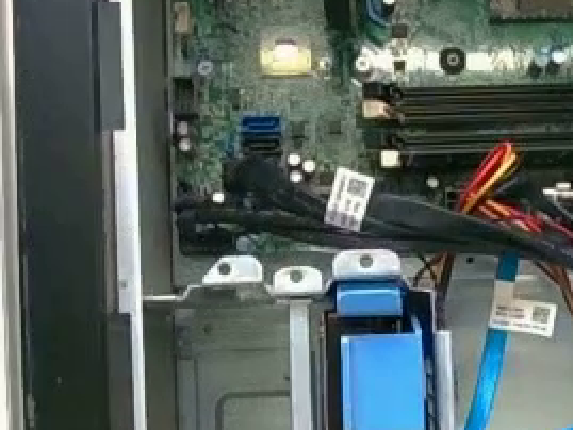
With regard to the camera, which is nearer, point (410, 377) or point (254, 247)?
point (410, 377)

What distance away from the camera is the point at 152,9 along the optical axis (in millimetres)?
351

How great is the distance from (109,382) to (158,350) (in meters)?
0.131

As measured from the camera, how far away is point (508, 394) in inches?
14.17

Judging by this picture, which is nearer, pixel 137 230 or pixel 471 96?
pixel 137 230

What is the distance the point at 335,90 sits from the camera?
0.365 meters

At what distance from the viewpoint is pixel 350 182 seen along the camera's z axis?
0.281 m

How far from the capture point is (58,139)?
208 millimetres

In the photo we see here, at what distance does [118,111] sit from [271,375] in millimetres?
184

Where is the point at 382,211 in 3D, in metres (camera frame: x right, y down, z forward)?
(0.033, -0.001, 0.285)

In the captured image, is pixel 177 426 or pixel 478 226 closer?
pixel 478 226

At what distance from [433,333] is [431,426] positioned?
2.5 cm

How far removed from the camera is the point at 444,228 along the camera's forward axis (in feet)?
0.938

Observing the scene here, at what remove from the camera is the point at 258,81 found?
14.46 inches

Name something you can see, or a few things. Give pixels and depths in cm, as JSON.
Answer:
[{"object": "disk", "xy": [375, 371], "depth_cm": 21.3}]

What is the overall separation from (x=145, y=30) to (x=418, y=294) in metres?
0.166

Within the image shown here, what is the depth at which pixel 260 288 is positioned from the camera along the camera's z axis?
22.2 cm

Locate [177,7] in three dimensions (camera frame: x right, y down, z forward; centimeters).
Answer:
(-4.4, -8.6, 36.9)
